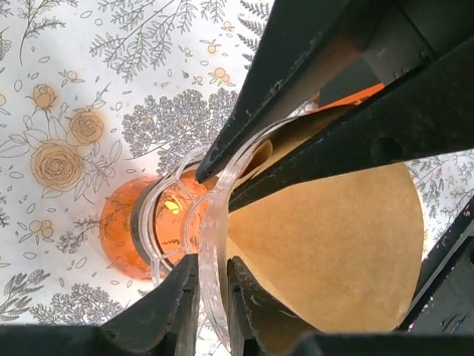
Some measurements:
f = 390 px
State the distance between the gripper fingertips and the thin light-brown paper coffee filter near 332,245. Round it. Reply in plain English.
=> Looks like 6 cm.
